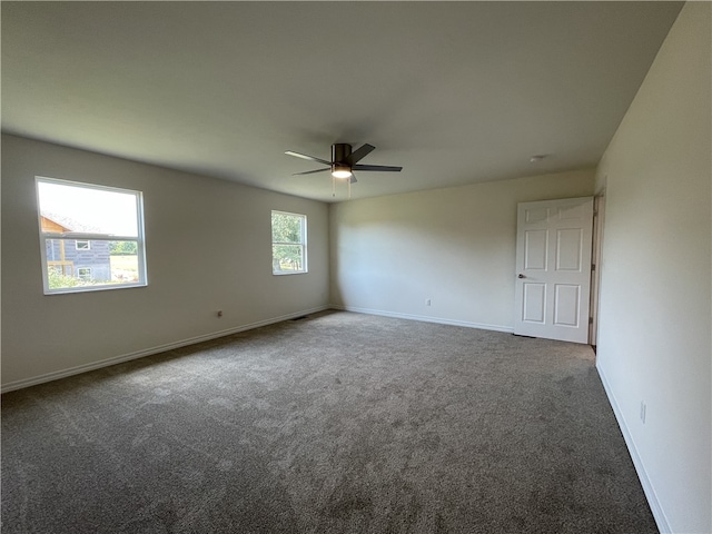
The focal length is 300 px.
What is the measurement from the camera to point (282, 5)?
1343mm

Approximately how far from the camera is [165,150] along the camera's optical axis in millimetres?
3256

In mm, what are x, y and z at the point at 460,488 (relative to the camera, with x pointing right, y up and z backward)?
(571, -1218, -1643)

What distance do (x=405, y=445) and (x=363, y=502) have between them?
0.54 m

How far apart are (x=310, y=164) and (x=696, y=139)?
3349 millimetres

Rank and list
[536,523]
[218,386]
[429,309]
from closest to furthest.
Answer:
[536,523] < [218,386] < [429,309]

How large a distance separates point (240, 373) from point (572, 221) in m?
4.64

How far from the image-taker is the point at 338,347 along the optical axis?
405 centimetres

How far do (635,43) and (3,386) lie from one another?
214 inches

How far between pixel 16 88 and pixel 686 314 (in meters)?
4.02

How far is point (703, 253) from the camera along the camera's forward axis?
1163 millimetres

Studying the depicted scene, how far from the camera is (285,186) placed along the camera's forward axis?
500 centimetres

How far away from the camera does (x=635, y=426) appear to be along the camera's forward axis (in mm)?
1880

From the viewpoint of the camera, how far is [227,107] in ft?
7.55

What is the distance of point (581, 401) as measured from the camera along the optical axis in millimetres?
2582

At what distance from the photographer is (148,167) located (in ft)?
12.3

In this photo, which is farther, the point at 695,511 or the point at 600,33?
the point at 600,33

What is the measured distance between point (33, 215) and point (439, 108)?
12.8ft

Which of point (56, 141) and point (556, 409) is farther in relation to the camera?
point (56, 141)

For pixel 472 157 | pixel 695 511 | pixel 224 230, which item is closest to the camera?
pixel 695 511

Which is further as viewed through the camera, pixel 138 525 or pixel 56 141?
pixel 56 141

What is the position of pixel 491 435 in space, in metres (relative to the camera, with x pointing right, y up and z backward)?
(0.95, -1.19, -2.11)

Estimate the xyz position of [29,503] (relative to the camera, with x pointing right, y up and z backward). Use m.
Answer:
(-1.71, -1.24, -1.57)
